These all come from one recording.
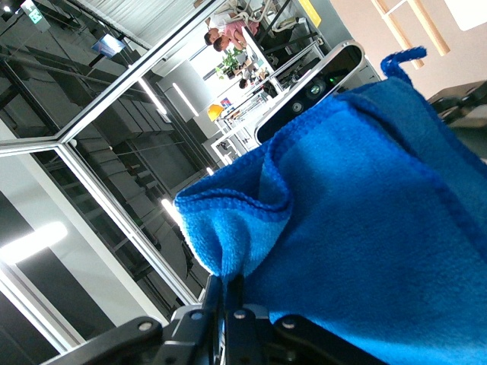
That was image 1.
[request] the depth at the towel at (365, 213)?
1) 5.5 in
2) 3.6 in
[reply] 1) 5.5 in
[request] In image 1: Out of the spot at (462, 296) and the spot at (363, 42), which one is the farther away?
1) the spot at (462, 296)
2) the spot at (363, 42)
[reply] 2) the spot at (363, 42)
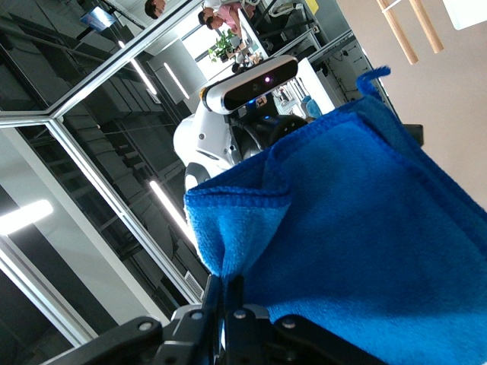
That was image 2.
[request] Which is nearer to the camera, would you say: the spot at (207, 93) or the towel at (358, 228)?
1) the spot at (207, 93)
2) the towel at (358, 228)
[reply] 2) the towel at (358, 228)
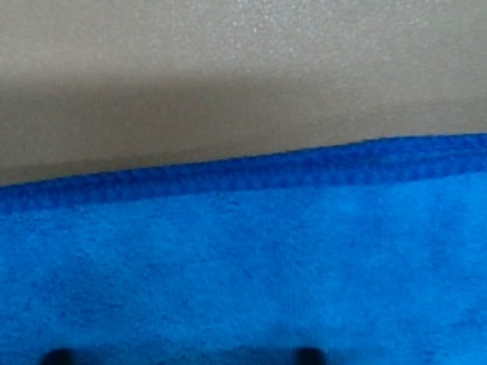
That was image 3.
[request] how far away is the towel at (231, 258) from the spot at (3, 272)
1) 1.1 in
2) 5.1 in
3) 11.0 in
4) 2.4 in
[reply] 4) 2.4 in
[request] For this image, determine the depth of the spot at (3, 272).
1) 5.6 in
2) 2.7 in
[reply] 1) 5.6 in
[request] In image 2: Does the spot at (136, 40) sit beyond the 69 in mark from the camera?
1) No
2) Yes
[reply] 1) No
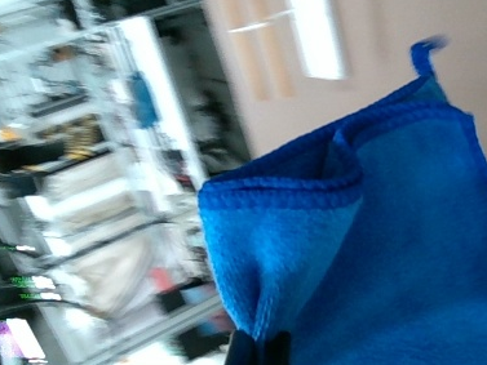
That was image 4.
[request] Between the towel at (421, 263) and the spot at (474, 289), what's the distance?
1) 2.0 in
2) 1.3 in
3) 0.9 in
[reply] 3) 0.9 in
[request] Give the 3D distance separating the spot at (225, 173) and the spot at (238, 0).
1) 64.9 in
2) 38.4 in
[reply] 2) 38.4 in
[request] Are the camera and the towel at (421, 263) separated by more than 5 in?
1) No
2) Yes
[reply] 2) Yes
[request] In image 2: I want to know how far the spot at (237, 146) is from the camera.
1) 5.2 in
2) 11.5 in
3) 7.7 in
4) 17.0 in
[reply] 2) 11.5 in
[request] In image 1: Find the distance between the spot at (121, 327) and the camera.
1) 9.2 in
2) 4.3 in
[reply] 2) 4.3 in
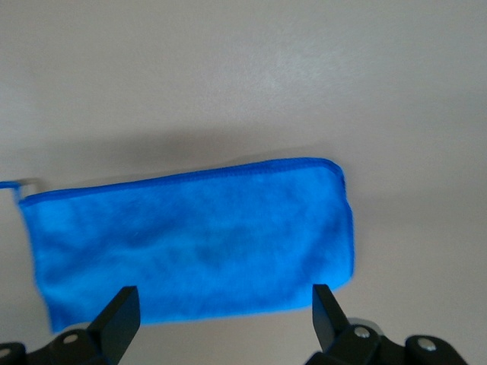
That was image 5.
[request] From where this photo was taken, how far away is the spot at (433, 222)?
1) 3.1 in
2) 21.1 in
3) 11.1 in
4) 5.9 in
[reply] 3) 11.1 in
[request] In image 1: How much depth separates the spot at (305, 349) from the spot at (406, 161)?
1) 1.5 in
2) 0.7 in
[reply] 1) 1.5 in
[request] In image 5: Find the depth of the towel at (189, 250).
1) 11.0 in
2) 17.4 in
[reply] 1) 11.0 in
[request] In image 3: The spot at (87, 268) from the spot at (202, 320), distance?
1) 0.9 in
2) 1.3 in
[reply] 2) 1.3 in
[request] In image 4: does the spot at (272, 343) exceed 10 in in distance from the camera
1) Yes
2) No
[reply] 2) No
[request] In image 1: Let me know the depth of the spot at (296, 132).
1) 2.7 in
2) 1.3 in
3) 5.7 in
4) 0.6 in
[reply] 3) 5.7 in
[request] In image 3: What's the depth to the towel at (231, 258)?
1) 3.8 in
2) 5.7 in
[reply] 2) 5.7 in
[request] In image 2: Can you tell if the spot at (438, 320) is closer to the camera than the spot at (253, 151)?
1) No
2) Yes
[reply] 2) Yes
